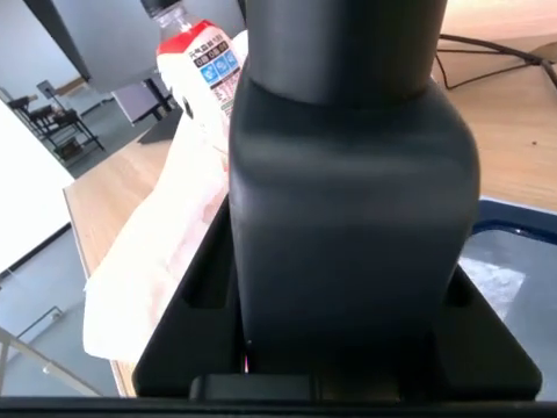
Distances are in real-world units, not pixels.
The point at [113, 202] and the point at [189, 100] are 40.7 cm apart.
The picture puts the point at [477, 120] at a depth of 34.9 cm.
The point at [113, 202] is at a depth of 67.0 cm.
